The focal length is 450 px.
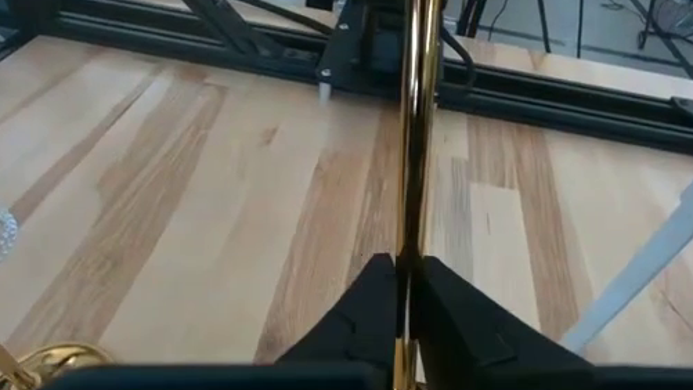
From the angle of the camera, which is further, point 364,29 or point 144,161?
point 364,29

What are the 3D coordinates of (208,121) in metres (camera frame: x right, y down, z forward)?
(-0.125, -0.067, 0.414)

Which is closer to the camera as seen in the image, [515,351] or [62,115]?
[515,351]

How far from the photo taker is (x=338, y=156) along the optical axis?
0.394 metres

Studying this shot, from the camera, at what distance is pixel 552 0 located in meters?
2.999

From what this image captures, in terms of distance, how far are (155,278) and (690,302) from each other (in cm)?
37.5

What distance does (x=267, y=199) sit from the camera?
1.147 ft

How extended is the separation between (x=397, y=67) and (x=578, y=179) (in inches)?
7.99

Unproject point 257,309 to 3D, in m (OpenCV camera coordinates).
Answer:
(-0.055, 0.071, 0.282)

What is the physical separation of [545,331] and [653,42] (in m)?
3.165

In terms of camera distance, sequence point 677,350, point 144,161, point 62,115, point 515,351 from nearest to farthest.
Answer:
1. point 515,351
2. point 677,350
3. point 144,161
4. point 62,115

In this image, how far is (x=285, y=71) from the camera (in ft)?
1.535

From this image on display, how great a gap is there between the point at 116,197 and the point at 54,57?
22.5 cm

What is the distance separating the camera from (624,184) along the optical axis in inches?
15.90

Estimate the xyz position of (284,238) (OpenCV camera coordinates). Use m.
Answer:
(-0.044, 0.031, 0.324)

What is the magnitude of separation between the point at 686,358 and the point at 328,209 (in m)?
0.263

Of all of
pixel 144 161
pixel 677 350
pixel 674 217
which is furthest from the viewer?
pixel 144 161

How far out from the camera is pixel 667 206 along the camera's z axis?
388mm

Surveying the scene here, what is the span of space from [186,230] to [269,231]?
0.057 meters

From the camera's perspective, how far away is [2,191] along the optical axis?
331 millimetres

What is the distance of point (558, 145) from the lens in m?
0.438

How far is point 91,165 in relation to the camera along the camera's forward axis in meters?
0.359

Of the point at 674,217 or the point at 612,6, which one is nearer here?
the point at 674,217
